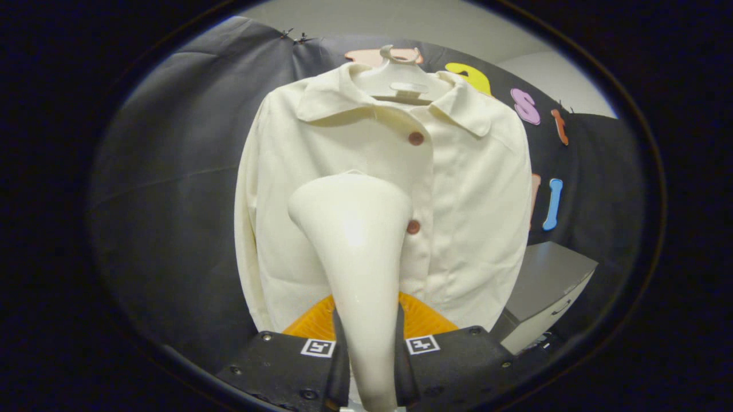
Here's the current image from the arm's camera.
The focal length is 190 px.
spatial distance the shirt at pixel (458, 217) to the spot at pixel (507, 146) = 13 cm.
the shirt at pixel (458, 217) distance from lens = 18 cm.
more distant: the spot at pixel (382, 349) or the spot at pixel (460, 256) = The spot at pixel (460, 256).
